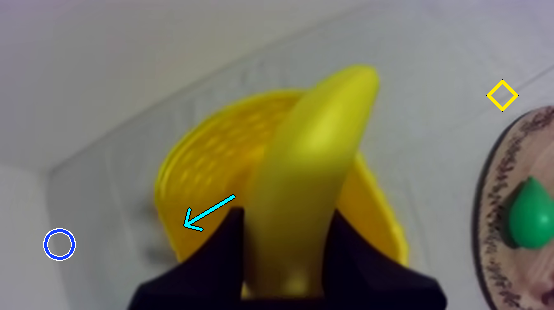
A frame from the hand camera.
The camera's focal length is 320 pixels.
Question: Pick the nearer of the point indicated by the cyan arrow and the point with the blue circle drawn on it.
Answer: the point indicated by the cyan arrow

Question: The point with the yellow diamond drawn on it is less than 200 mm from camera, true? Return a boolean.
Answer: false

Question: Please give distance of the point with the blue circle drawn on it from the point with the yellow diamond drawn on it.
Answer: roughly 724 mm

